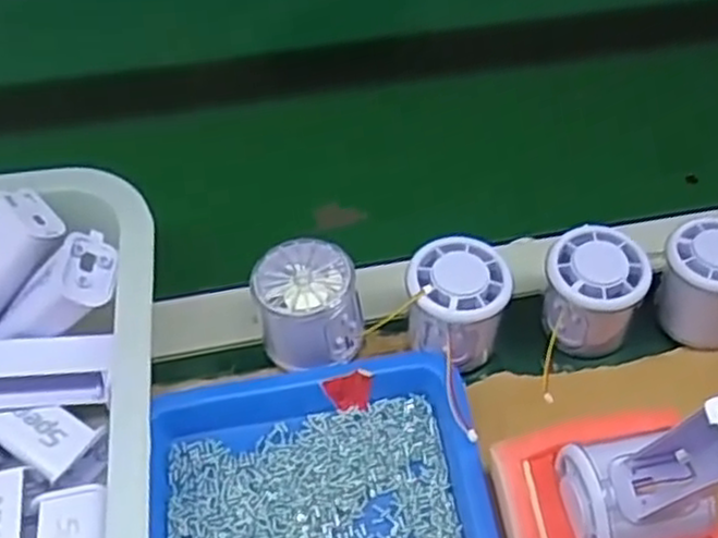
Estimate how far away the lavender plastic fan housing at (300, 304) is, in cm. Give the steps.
Opposite edges: (305, 238), (305, 369)
Real size ≈ 7.4 cm
Apparent size = 369 - 238 = 131 px
Focal length ≈ 800 px
Depth = focal length × real size / apparent size = 800 × 7.4 / 131 = 45.2 cm
